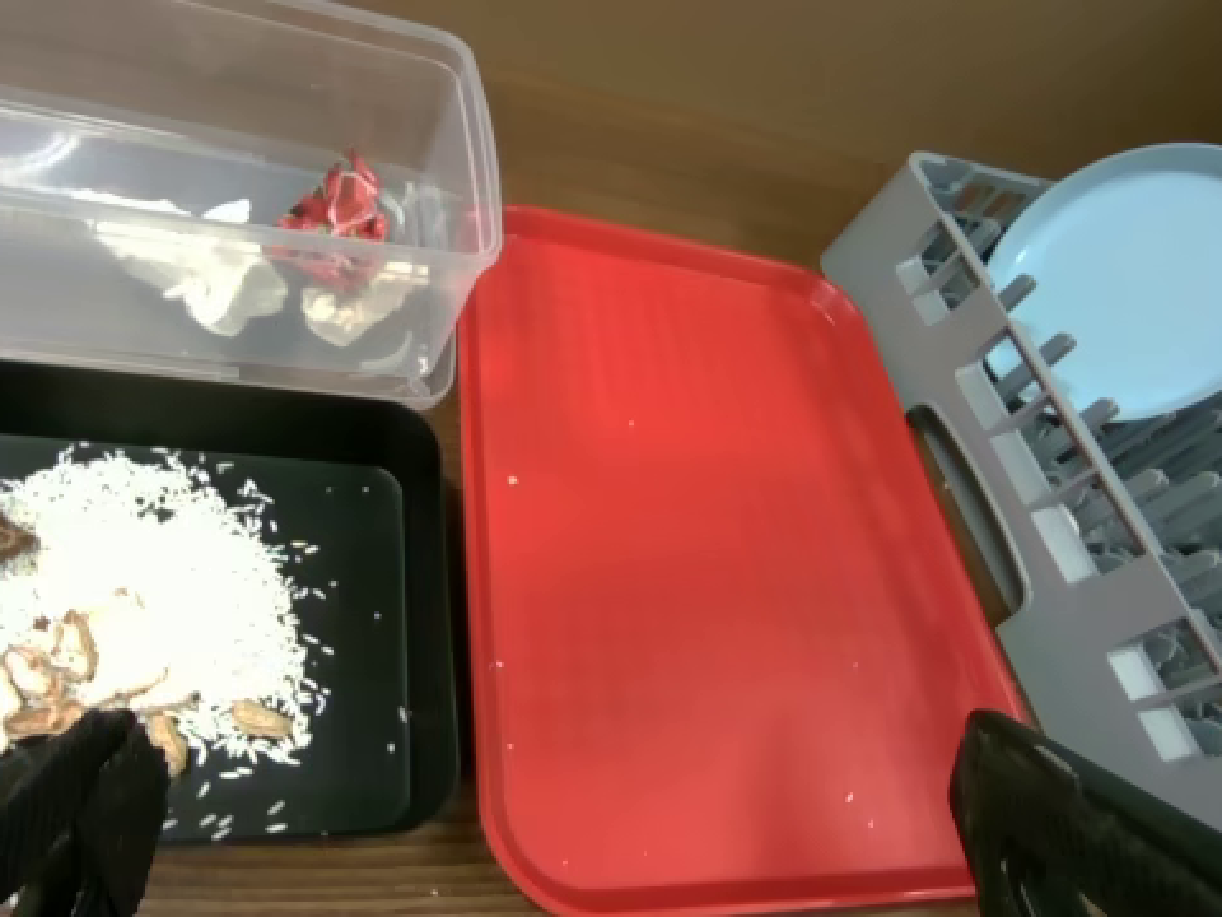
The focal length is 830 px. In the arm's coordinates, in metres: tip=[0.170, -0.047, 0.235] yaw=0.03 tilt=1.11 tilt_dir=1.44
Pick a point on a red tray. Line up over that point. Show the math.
Red tray: at (737, 653)
Spot straight below the gripper: below the picture
Error right in the picture ≈ 0.178 m
Error up in the picture ≈ 0.138 m
Picture right, in the arm's axes = (cos(yaw), sin(yaw)) = (cos(0.03), sin(0.03)) = (1.000, 0.030)
Picture up, in the arm's axes = (-sin(yaw), cos(yaw)) = (-0.030, 1.000)
Move = error right · picture right + error up · picture up = 0.178 · (1.000, 0.030) + 0.138 · (-0.030, 1.000) = (0.174, 0.143) m
New position = tip + move = (0.170, -0.047) + (0.174, 0.143) = (0.344, 0.096) m
Length of the move = √(0.174² + 0.143²) = 0.225 m
Lined up to begin with (within 0.02 m)? 0.225 ≥ 0.02, so no
